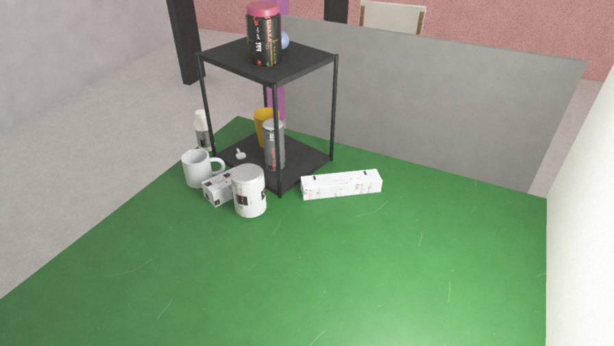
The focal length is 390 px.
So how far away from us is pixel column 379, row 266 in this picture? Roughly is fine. 0.79 meters
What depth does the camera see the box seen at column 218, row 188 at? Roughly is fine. 0.92 meters
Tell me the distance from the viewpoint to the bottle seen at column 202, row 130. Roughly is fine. 1.08 meters
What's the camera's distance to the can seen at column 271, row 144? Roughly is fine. 0.97 meters
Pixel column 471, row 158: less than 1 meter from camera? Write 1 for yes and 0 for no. 0
